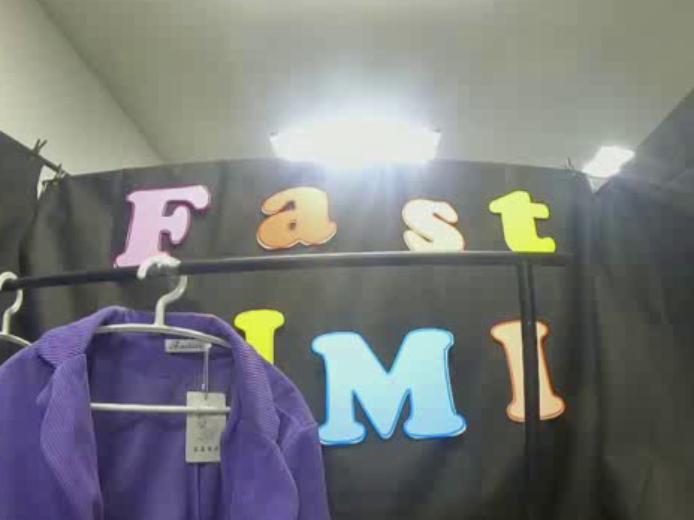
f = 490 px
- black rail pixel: (244, 265)
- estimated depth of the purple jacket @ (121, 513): 0.429 m.
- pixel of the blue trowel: Not in the image.
